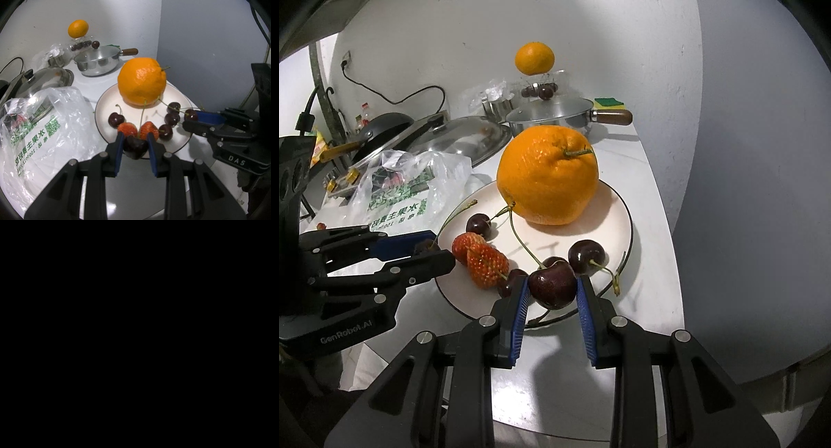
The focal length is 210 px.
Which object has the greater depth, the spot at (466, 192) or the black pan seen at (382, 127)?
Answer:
the black pan seen at (382, 127)
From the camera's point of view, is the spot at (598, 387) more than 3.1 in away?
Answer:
yep
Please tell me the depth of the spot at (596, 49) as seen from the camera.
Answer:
about 16.9 in
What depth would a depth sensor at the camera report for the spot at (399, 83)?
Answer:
about 21.6 in
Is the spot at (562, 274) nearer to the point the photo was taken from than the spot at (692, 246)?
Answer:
yep
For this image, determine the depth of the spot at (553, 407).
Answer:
about 4.1 in
